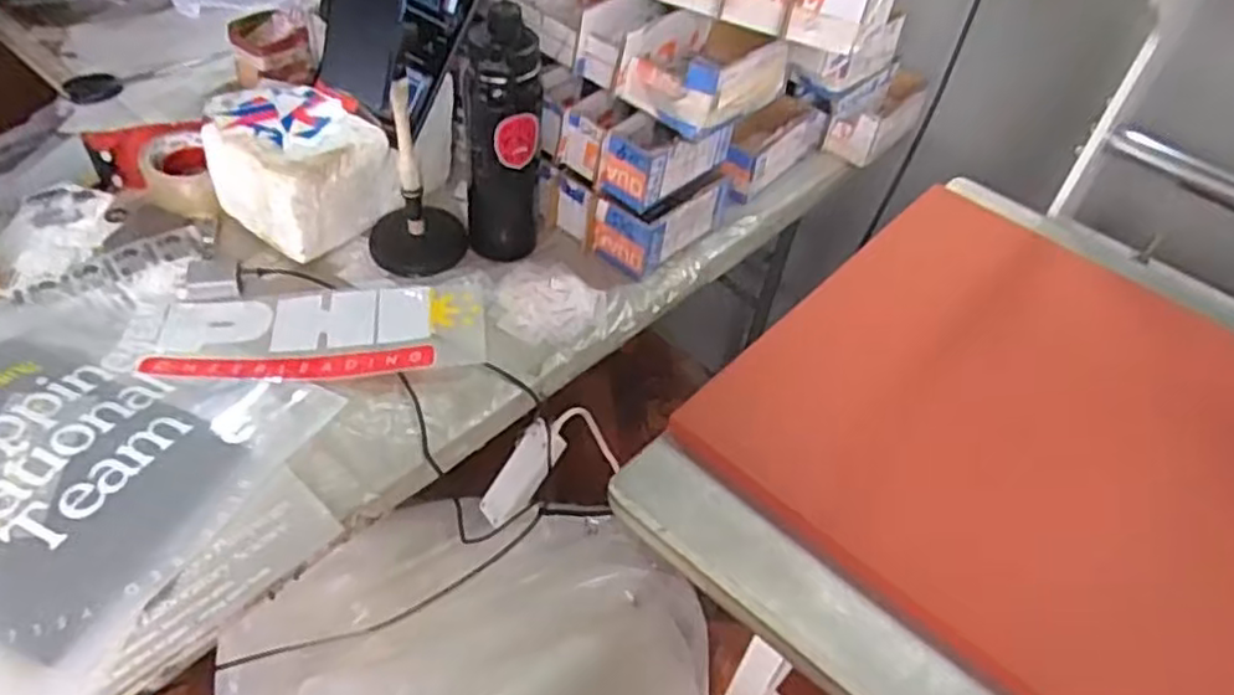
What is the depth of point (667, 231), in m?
0.947
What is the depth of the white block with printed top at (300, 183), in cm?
93.4
